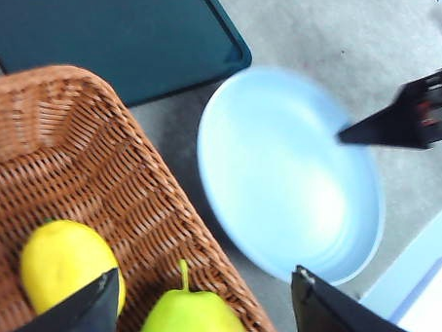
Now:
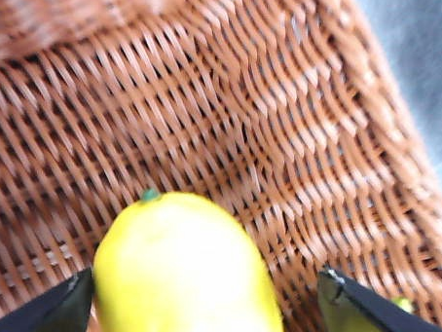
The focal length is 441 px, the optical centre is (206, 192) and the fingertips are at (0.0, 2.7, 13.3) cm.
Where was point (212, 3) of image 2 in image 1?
[79, 140]
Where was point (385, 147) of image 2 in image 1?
[167, 194]
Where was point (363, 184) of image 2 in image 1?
[162, 215]
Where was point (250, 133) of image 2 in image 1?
[105, 201]
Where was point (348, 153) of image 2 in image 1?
[152, 201]
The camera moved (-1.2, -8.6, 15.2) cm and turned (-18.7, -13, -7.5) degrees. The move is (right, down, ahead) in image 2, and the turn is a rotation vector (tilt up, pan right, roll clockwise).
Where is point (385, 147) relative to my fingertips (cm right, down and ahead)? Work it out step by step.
Same point in image 1: (167, 194)
Lens distortion: small
Corrected for the turn = (167, 194) rotated by (18.7, 13, 7.5) degrees = (279, 46)
Parallax in x = 279 - 385 = -106 px
Pixels from centre = 279 - 206 = 73 px
Depth = (focal length * move right - pixels from centre * move ahead) / parallax = (441 * (-1.2) - 73 * 15.2) / (-106) = (-529.2 - 1109.6) / (-106) = -1638.8 / (-106) = 15.5 cm
Right of the camera = (x - centre x) * depth / focal length = (385 - 206) * 15.5 / 441 = 6.3 cm
Down from the camera = (y - centre y) * depth / focal length = (147 - 192) * 15.5 / 441 = -1.6 cm
From the fingertips = (right, down, depth) - fingertips = (6.3, -1.6, 15.5) - (0.0, 2.7, 13.3) = (6.3, -4.3, 2.2) cm
Would the fingertips close on that exact spot? no
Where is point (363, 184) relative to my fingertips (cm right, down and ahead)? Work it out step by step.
Same point in image 1: (162, 215)
Lens distortion: small
Corrected for the turn = (162, 215) rotated by (18.7, 13, 7.5) degrees = (270, 68)
Parallax in y = 68 - 184 = -116 px
Pixels from centre = 68 - 192 = -124 px
Depth = (focal length * move down - pixels from centre * move ahead) / parallax = (441 * (-8.6) - (-124) * 15.2) / (-116) = (-3792.6 - (-1884.8)) / (-116) = -1907.8 / (-116) = 16.4 cm
Right of the camera = (x - centre x) * depth / focal length = (363 - 206) * 16.4 / 441 = 5.8 cm
Down from the camera = (y - centre y) * depth / focal length = (184 - 192) * 16.4 / 441 = -0.3 cm
From the fingertips = (right, down, depth) - fingertips = (5.8, -0.3, 16.4) - (0.0, 2.7, 13.3) = (5.8, -3.0, 3.1) cm
Would the fingertips close on that exact spot? no
